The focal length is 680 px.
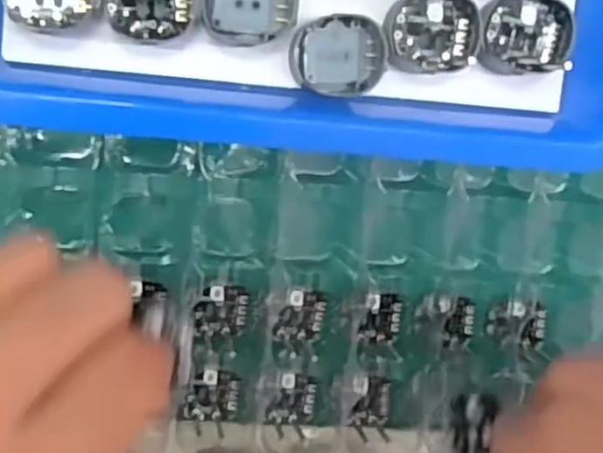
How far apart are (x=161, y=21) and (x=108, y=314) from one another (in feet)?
0.303

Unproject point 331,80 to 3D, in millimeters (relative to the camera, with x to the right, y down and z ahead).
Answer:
(9, -46, 213)

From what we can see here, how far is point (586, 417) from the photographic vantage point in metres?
0.186

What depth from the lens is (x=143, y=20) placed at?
192mm

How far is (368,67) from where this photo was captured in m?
0.216

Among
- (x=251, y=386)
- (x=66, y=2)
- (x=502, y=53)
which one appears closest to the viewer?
(x=66, y=2)

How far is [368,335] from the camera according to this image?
0.879ft

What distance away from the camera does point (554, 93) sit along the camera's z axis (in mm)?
241

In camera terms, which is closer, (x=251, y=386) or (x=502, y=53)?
(x=502, y=53)

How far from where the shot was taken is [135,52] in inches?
7.86

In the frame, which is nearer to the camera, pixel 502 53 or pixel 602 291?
pixel 502 53

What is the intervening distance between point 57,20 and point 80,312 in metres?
0.093

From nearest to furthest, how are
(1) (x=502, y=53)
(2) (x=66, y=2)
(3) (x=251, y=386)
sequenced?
(2) (x=66, y=2) < (1) (x=502, y=53) < (3) (x=251, y=386)

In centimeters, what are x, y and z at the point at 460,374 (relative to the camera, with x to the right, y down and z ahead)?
(5.6, 5.3, 26.3)

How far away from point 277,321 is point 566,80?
13.1cm

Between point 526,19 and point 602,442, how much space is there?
4.90 inches

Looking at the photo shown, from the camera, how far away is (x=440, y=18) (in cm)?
21.6

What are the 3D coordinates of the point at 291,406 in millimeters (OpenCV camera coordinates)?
(-5, 68, 267)

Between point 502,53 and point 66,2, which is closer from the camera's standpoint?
point 66,2

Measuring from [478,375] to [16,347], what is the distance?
0.605 feet

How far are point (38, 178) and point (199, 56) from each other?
0.065m

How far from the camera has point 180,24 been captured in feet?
0.642

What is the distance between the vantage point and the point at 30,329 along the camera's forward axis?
0.135 metres
